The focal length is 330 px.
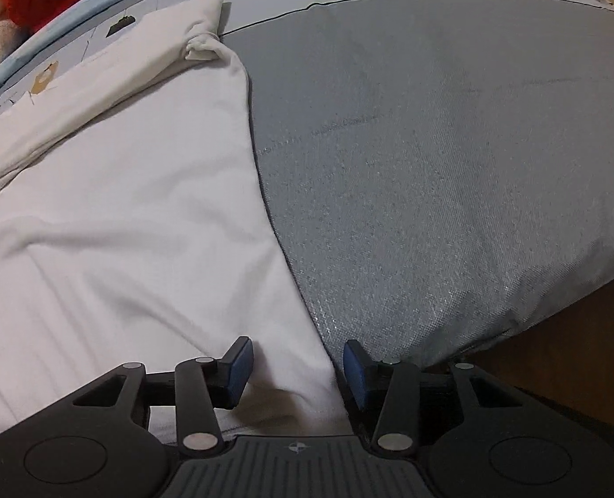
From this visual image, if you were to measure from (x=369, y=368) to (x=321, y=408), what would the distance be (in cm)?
6.0

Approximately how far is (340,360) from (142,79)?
0.32 meters

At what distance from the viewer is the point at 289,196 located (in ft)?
0.69

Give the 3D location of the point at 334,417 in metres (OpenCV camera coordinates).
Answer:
(0.013, 0.079, 0.142)

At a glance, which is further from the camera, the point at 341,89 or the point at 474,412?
the point at 341,89

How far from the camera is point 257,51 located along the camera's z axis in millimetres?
289

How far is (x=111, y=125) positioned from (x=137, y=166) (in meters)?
0.08

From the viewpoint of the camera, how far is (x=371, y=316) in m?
0.17

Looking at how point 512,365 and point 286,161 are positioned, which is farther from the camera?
point 286,161

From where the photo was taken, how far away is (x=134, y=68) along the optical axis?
0.28 metres

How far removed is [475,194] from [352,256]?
9.3cm

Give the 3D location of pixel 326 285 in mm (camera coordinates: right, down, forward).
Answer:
(11, 20, 182)

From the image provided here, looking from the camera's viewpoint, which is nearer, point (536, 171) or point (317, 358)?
point (317, 358)

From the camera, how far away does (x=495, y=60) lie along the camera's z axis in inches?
9.79

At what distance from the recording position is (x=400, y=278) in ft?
0.58

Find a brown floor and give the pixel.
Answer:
[588,361]

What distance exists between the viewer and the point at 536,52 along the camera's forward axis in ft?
0.83

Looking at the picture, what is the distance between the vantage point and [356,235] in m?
0.19
